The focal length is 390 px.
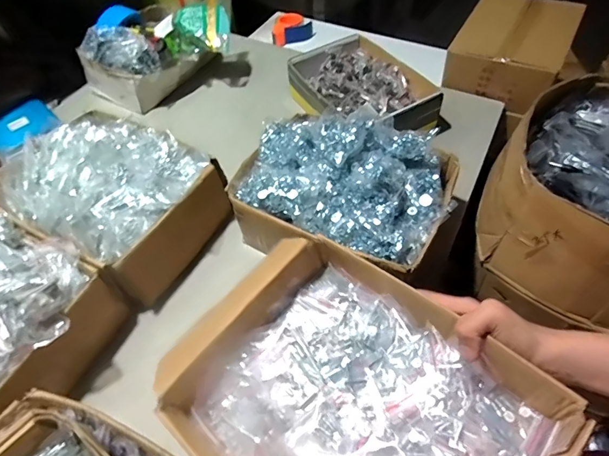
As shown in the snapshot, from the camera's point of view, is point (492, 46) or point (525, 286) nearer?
point (525, 286)

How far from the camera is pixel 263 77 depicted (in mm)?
1037

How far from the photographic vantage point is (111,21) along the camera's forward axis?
3.176ft

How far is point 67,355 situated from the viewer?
0.583 meters

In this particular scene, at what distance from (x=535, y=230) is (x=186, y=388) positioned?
1.888ft

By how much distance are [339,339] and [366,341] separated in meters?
0.032

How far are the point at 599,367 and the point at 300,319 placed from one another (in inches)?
11.80

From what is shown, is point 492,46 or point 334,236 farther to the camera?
point 492,46

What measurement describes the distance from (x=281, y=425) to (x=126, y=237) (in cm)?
37.6

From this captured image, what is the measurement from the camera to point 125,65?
0.909 m

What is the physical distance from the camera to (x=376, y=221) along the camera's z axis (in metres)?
0.564

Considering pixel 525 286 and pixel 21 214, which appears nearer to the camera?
pixel 21 214

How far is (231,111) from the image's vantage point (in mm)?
1022

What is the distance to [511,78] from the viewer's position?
2.952 feet

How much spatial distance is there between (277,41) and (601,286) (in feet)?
3.720

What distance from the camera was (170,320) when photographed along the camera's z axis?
0.664 metres

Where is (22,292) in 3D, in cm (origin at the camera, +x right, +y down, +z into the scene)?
(-35.4, 8.2, 50.1)

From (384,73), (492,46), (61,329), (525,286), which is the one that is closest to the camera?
(61,329)

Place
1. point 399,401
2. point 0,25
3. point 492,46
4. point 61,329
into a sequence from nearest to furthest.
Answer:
point 399,401 < point 61,329 < point 0,25 < point 492,46

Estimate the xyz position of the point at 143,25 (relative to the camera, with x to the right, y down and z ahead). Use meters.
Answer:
(-0.432, -0.547, 1.061)

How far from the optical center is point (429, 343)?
0.420 meters

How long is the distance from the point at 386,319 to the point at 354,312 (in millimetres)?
38

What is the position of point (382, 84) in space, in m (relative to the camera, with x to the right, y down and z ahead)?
(0.170, -0.311, 0.838)
